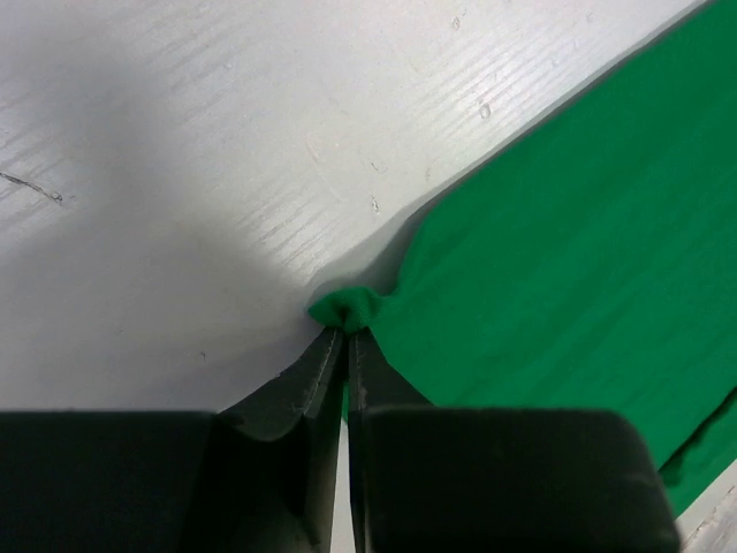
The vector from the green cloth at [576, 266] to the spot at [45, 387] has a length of 199mm.
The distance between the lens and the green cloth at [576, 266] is 199mm.
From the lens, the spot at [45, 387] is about 113mm away.
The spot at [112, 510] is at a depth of 30mm.
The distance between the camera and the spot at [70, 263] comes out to 107mm.
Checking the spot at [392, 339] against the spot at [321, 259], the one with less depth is the spot at [321, 259].
